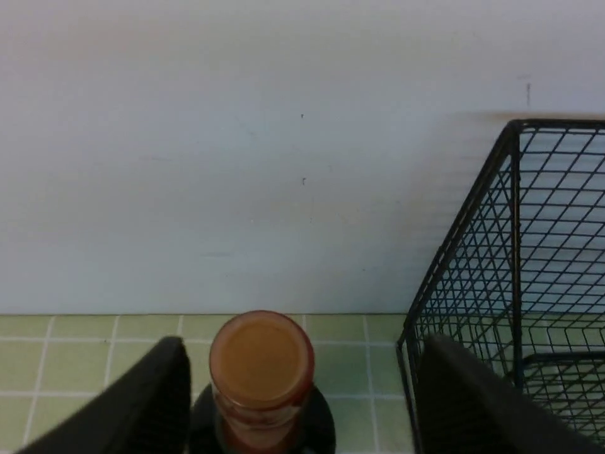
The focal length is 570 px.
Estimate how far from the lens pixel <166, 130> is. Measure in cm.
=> About 27.9 cm.
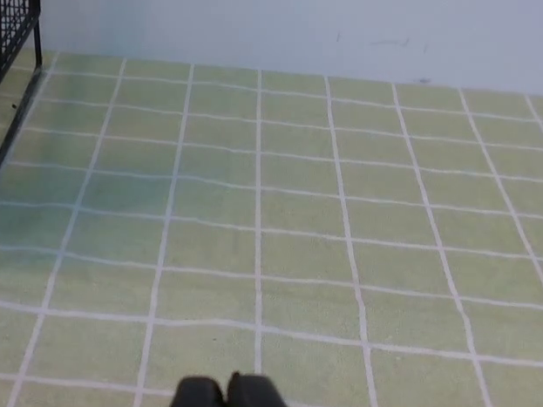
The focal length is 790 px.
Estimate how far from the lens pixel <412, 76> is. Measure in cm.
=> About 58.7 cm.
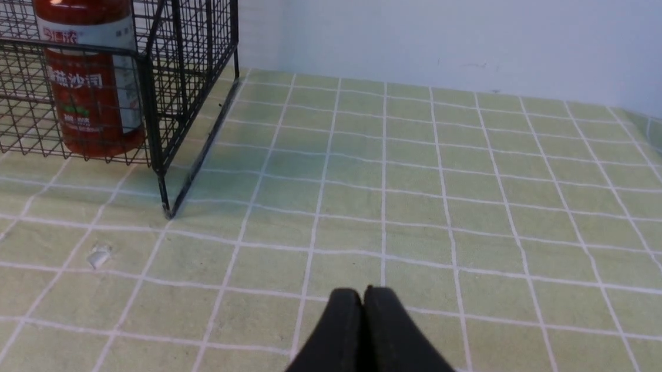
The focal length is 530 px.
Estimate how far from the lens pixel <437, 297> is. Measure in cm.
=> About 33.5 cm.
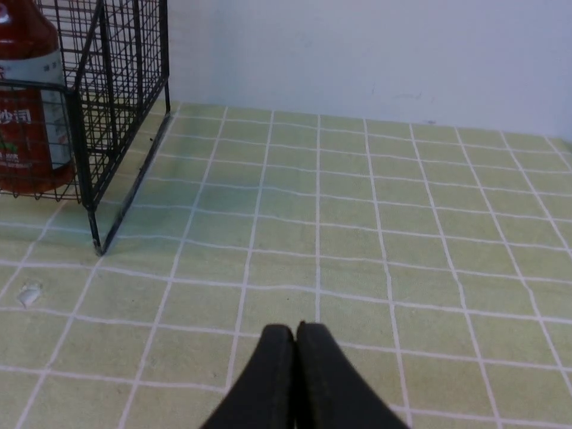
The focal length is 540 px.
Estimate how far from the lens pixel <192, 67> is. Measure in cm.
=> About 55.6 cm.
